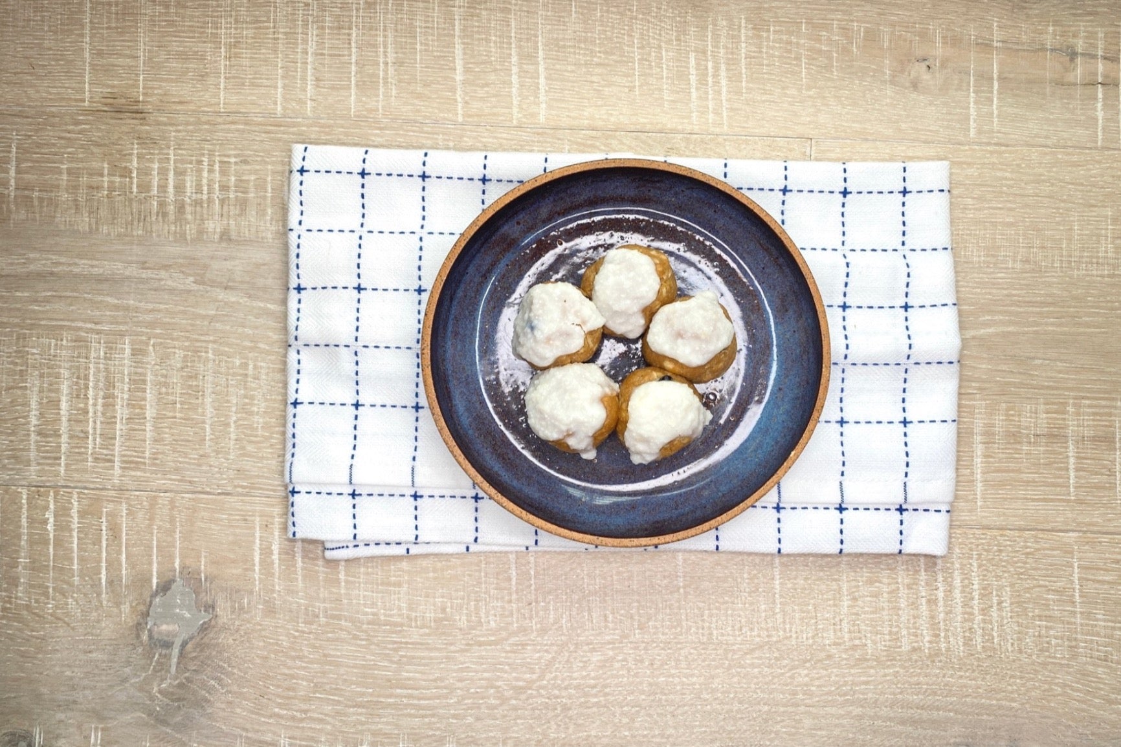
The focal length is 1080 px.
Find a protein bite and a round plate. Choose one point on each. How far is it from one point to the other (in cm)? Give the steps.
Protein bite: at (573, 407), depth ≈ 53.4 cm
Round plate: at (701, 263), depth ≈ 57.5 cm
Offset in the image plane ≈ 10.2 cm
Depth offset = 57.5 - 53.4 = 4.1 cm
Total distance = √(offset in the image plane² + depth offset²) = √(10.2² + 4.1²) = 11.0 cm
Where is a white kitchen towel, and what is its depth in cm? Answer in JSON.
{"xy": [432, 498], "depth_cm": 59.4}
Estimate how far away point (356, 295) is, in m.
0.592
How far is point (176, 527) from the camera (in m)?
0.607
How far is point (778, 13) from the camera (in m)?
0.613
